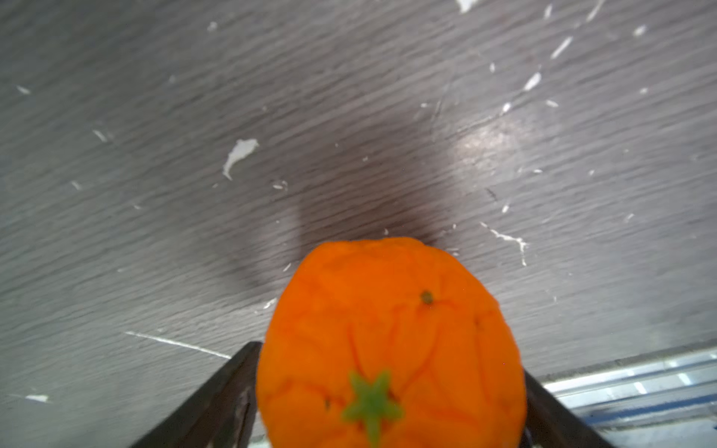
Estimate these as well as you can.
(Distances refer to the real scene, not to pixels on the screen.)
The estimated distance from the spot at (83,144) to the spot at (369,75) is 8.3 cm.
Out of the spot at (466,170) and the spot at (88,329), the one further from the camera is the spot at (88,329).
The picture puts the spot at (657,166) at a depth of 8.2 cm.
